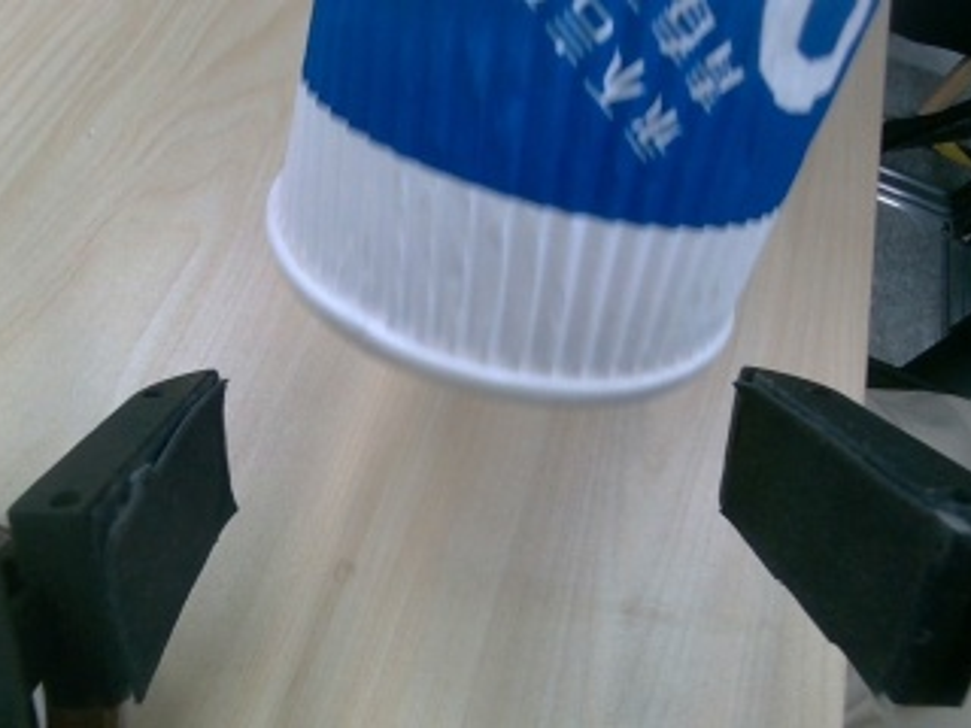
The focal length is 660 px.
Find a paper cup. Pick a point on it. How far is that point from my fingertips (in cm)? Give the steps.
Where the fingertips would meet: pixel (469, 407), depth ≈ 11.4 cm
Paper cup: pixel (547, 144), depth ≈ 6.7 cm
Ahead = object depth - fingertip depth = 6.7 - 11.4 = -4.7 cm
Right of the fingertips ≈ 0.4 cm
Down from the fingertips ≈ -3.0 cm
Distance = √(ahead² + right² + down²) = √((-4.7)² + 0.4² + (-3.0)²) = 5.6 cm
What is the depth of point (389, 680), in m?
0.172
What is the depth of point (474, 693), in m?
0.175
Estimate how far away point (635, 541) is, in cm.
19.8
